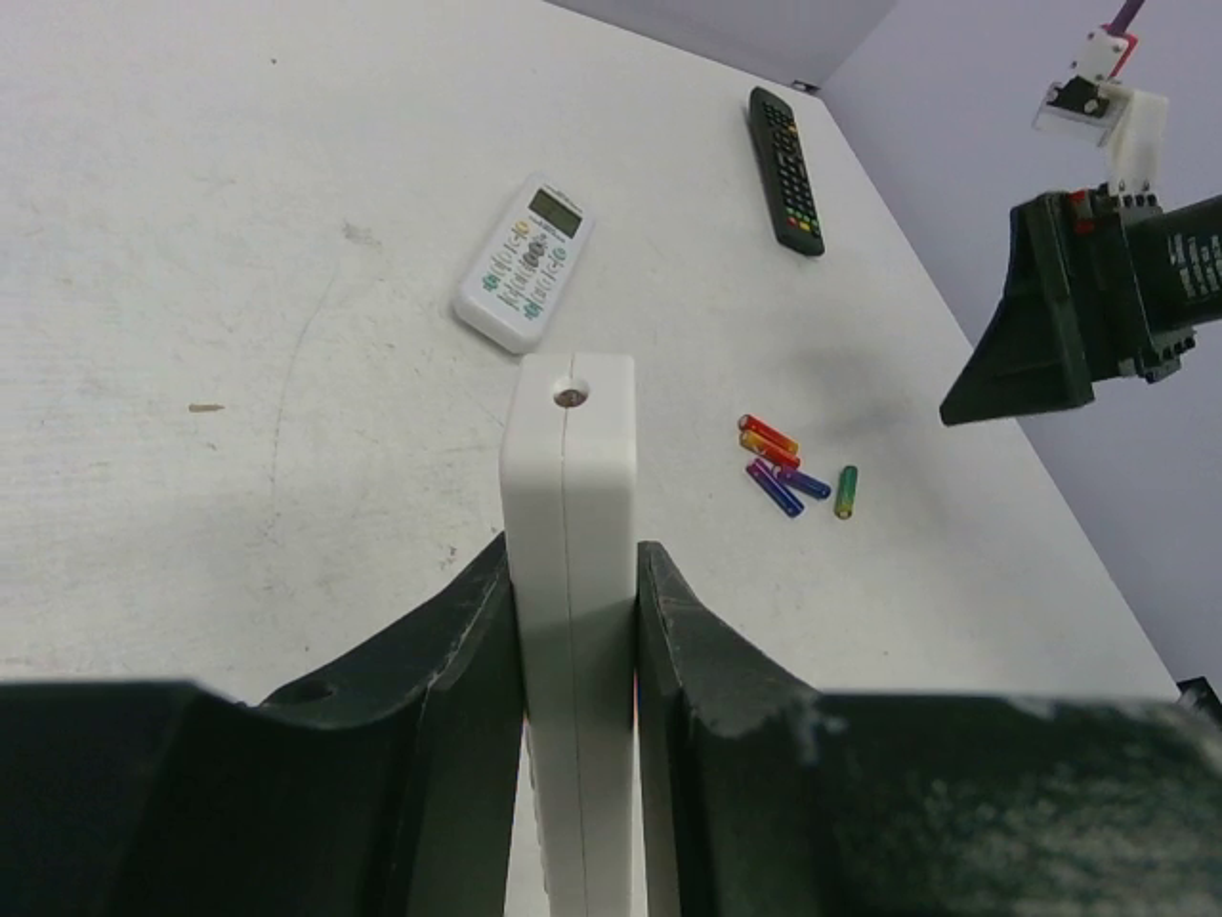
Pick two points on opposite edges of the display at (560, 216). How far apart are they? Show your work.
True span ≈ 3.1 cm
Edges: (533, 197), (577, 228)
Apparent span = √((577 - 533)² + (228 - 197)²) = 54 px
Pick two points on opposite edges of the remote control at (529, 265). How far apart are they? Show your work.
True span ≈ 4.6 cm
Edges: (488, 241), (564, 286)
Apparent span = √((564 - 488)² + (286 - 241)²) = 88 px
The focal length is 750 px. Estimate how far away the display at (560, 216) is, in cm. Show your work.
Distance from the camera = focal length · true span / apparent span = 750 · 3.1 / 54 = 43.1 cm
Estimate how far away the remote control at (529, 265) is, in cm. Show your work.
Distance from the camera = focal length · true span / apparent span = 750 · 4.6 / 88 = 39.2 cm
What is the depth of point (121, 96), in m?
0.34
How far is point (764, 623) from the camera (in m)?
0.41
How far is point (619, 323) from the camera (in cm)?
45.9
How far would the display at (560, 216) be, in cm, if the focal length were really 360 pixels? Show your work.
Distance from the camera = focal length · true span / apparent span = 360 · 3.1 / 54 = 20.7 cm
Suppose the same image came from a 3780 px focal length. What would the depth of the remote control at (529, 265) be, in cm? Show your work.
Distance from the camera = focal length · true span / apparent span = 3780 · 4.6 / 88 = 197.6 cm
